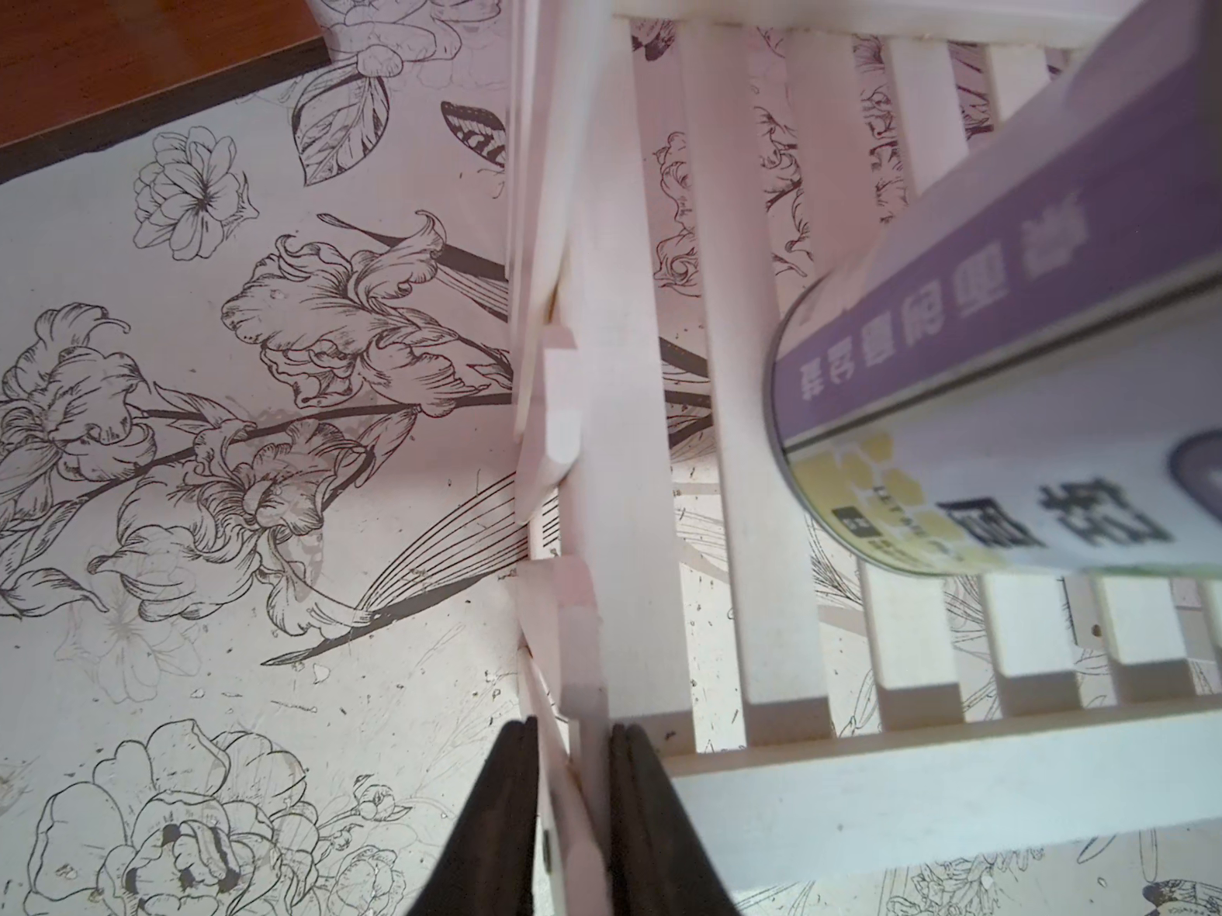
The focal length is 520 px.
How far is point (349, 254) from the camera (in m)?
0.250
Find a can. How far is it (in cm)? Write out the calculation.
Position in the image: (1057, 392)
Endpoints: (1054, 81), (1054, 572)
Size in the image = 572 - 81 = 491 px
Real size ≈ 6.0 cm
Depth = focal length × real size / size in the image = 520 × 6.0 / 491 = 6.4 cm
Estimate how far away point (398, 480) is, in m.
0.237
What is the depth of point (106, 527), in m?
0.219
